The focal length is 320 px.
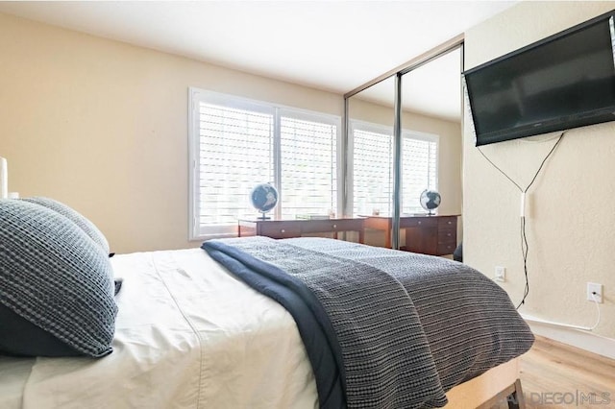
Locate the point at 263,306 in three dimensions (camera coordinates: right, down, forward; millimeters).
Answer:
(-126, 295, 911)

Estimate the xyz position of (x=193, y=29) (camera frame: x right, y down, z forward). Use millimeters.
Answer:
(-980, -1509, 2723)

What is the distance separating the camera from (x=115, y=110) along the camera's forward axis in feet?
9.55

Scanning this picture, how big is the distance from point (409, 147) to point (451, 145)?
53cm

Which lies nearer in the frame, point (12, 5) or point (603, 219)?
point (603, 219)

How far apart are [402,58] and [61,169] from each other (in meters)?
3.34

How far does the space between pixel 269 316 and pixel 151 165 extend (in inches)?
107

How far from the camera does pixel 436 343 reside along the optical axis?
39.7 inches

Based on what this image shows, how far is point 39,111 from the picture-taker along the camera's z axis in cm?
262

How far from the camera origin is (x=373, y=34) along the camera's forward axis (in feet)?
9.16

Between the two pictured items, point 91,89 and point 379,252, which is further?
point 91,89

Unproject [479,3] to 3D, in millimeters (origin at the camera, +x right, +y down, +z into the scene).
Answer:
(1284, -1499, 2355)

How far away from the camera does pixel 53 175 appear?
267cm

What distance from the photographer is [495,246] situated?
2.53 meters

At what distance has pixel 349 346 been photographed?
0.80 m

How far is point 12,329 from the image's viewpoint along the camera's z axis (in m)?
0.60

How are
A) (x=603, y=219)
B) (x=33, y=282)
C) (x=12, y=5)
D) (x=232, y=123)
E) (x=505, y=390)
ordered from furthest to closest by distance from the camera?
(x=232, y=123) → (x=12, y=5) → (x=603, y=219) → (x=505, y=390) → (x=33, y=282)

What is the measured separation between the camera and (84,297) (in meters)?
0.67

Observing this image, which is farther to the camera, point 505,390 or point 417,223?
point 417,223

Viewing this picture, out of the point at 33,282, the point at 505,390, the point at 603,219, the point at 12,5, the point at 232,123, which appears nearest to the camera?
the point at 33,282

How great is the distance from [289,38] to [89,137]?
1.99 m

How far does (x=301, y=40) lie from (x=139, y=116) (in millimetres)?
1681

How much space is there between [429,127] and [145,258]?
9.17ft
